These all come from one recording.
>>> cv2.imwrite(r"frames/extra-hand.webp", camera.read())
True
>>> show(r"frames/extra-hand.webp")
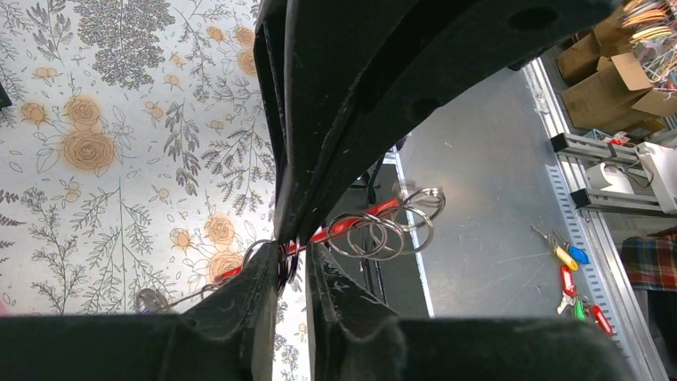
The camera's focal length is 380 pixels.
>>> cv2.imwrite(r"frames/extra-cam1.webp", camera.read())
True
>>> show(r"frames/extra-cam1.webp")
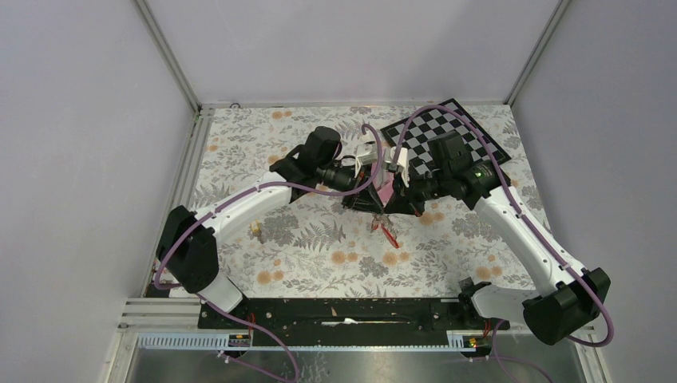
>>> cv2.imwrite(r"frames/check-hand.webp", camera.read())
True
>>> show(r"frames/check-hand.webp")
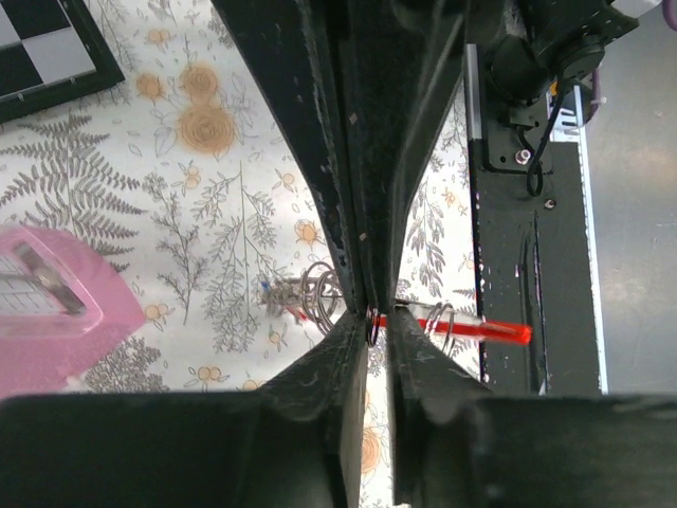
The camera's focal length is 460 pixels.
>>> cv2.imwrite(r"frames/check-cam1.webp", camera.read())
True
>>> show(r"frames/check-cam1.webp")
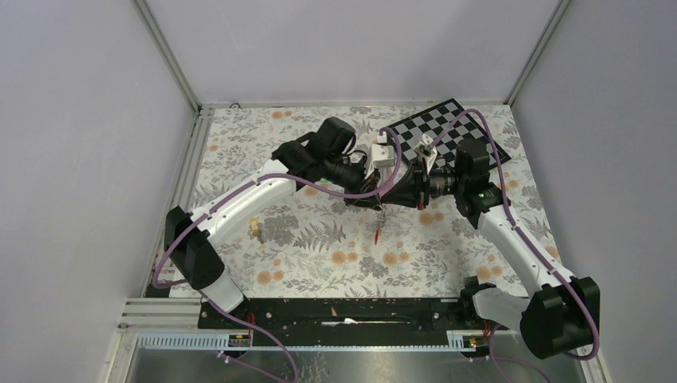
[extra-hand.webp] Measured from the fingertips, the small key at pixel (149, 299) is nine inches away.
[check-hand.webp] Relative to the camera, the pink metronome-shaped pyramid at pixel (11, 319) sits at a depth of nine inches.
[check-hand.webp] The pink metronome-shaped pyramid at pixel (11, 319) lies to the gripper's left.
